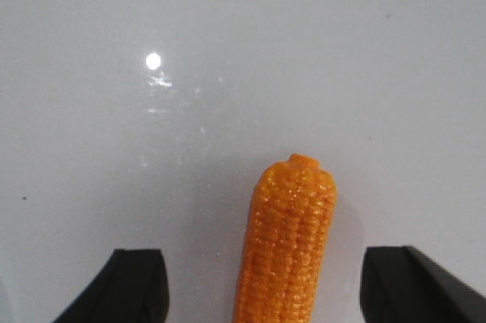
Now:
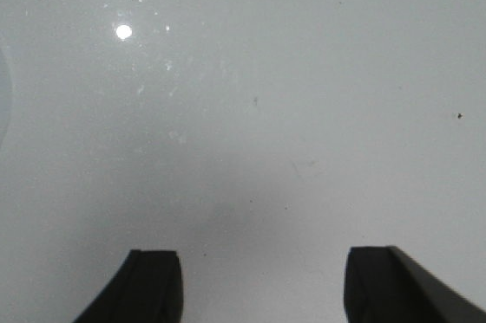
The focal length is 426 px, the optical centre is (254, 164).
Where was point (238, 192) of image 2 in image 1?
out of view
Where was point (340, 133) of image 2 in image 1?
hidden
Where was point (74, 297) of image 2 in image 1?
out of view
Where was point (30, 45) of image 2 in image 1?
[23, 261]
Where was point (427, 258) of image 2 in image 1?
out of view
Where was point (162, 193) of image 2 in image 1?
out of view
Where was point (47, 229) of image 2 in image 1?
out of view
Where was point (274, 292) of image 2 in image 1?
out of view
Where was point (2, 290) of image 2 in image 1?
out of view
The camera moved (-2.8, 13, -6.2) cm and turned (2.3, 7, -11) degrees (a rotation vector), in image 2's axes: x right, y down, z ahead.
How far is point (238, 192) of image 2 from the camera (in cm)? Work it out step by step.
Match in image 1: out of view, so can't triangulate
Estimated depth: about 30.2 cm
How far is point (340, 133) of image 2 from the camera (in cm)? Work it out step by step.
Match in image 1: hidden, so can't triangulate
Estimated depth: about 31.4 cm
